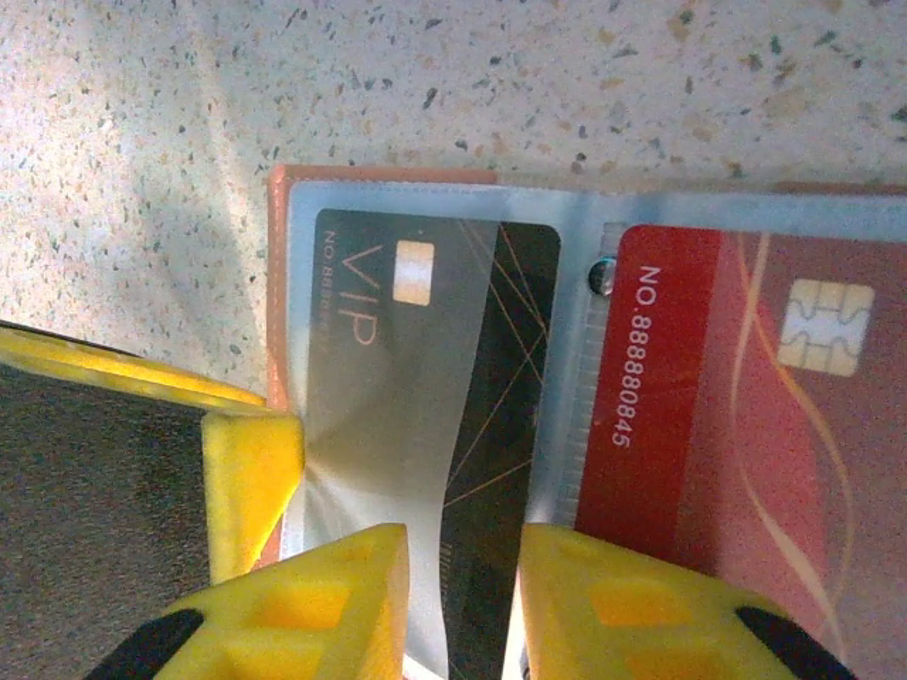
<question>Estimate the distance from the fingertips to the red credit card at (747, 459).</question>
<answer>4.6 cm</answer>
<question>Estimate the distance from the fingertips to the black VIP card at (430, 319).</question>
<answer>4.0 cm</answer>
